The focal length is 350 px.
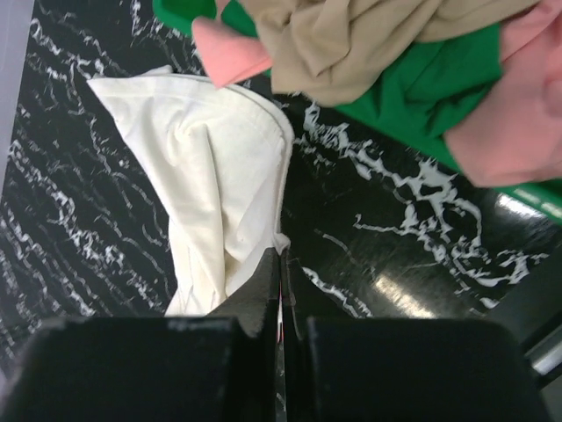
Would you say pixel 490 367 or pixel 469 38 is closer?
pixel 490 367

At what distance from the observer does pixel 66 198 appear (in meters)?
0.533

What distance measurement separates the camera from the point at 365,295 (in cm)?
30.4

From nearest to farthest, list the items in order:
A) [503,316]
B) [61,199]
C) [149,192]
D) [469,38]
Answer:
[469,38] < [503,316] < [149,192] < [61,199]

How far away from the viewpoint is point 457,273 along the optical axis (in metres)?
0.264

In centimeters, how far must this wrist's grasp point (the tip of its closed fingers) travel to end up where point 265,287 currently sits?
4.8

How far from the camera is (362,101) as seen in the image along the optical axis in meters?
0.203

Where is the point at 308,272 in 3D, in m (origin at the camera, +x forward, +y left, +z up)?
(0.330, -0.023, -0.055)

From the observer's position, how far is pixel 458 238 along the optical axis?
10.24 inches

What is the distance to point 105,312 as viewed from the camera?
0.520m

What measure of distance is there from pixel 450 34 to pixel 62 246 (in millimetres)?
609

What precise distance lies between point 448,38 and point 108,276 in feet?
1.666

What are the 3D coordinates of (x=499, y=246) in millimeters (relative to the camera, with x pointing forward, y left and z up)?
(247, -156, -23)

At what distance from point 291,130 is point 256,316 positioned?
239 mm

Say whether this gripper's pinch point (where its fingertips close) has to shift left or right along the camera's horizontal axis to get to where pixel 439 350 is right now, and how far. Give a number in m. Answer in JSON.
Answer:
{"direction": "right", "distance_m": 0.016}

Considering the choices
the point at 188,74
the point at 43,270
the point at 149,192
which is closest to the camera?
the point at 188,74

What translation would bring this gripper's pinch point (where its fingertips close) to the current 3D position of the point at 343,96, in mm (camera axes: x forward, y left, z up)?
(51, -36, 88)

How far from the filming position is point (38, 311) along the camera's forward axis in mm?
636

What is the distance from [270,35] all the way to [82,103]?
375mm

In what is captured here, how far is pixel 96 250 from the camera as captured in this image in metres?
0.510

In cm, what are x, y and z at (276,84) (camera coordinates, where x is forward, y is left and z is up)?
(20.4, 0.5, 7.7)

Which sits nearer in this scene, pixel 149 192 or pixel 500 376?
pixel 500 376

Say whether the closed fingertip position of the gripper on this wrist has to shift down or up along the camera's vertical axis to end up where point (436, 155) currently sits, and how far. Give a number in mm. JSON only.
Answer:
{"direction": "up", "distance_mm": 55}

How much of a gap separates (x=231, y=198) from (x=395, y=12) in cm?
21.5

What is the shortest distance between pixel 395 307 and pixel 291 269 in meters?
0.205

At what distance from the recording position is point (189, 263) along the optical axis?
37.0 cm
